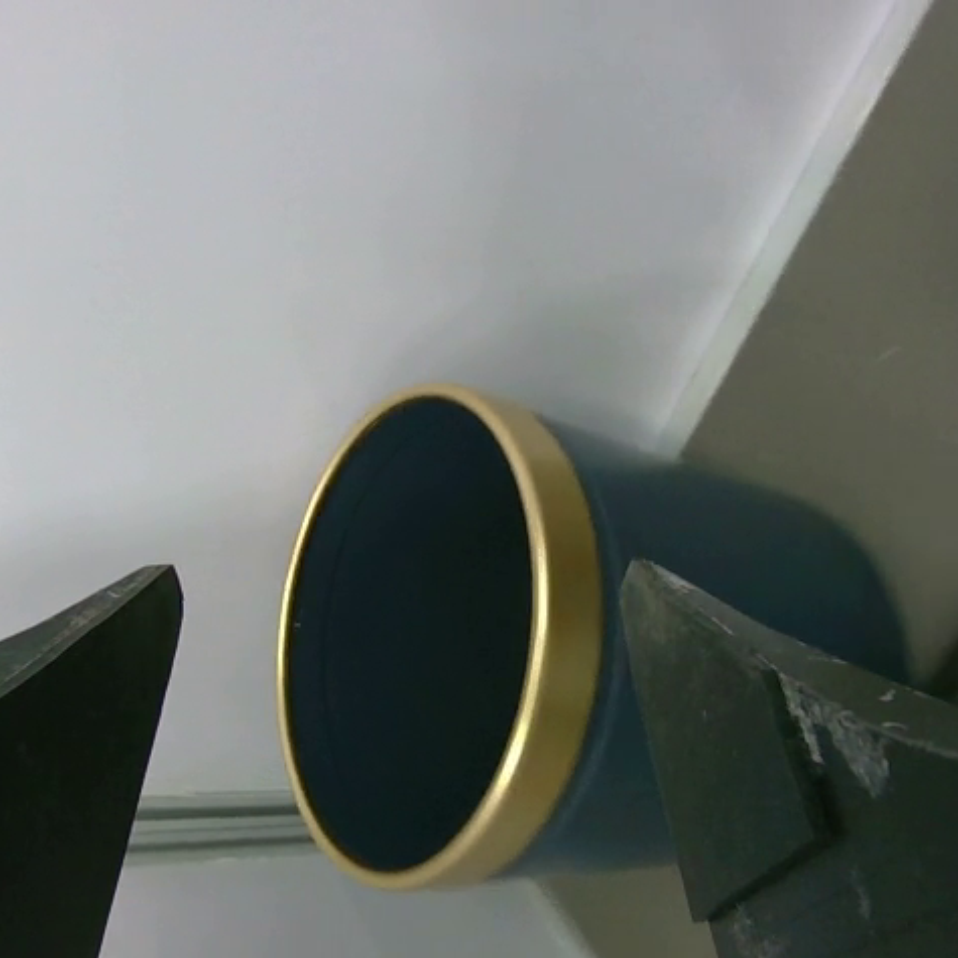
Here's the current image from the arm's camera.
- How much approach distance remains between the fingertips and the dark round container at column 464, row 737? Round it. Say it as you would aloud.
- nine centimetres
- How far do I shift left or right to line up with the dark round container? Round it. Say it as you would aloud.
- right four centimetres
